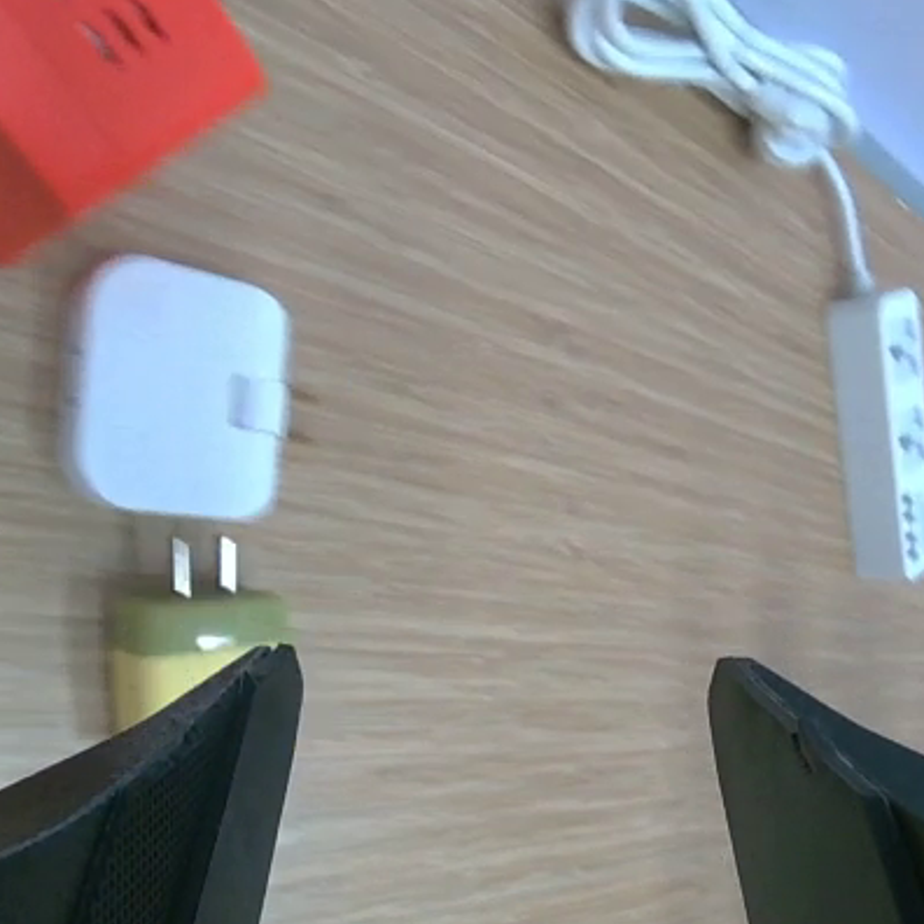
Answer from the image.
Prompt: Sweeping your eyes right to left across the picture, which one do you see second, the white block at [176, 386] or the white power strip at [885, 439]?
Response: The white block

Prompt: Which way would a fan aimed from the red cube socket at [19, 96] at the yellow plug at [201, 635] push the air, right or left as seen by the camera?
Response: Right

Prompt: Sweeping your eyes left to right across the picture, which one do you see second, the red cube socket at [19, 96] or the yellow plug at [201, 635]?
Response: The yellow plug

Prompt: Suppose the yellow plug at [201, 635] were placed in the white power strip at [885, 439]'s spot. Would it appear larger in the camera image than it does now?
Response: No

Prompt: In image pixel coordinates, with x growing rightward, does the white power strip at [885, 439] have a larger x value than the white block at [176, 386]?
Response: Yes

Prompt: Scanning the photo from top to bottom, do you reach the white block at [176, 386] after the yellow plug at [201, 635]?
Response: No

